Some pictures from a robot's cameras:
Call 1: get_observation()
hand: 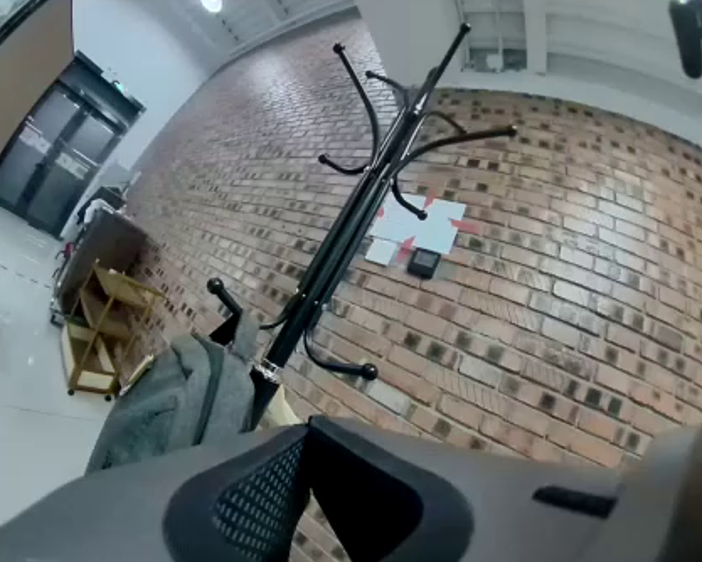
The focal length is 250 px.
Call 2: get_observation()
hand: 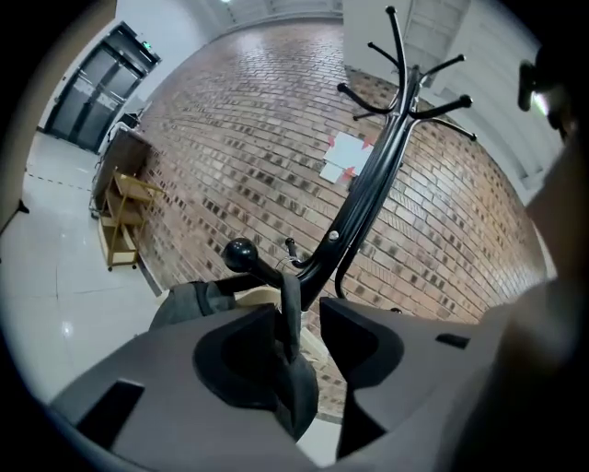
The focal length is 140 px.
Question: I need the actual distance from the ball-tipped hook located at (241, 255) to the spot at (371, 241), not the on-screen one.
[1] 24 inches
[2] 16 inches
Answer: 1

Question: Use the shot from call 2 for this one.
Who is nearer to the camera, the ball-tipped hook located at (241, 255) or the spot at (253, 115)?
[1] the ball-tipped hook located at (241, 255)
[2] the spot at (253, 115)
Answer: 1

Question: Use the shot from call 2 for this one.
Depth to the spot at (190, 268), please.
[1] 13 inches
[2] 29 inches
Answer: 2

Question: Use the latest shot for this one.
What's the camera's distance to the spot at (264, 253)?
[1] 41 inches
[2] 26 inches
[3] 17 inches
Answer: 2

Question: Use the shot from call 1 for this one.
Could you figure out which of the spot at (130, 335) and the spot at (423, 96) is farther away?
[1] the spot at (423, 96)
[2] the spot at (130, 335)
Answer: 2

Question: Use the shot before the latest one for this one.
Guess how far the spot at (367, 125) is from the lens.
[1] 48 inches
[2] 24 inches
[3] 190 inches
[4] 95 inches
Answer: 1

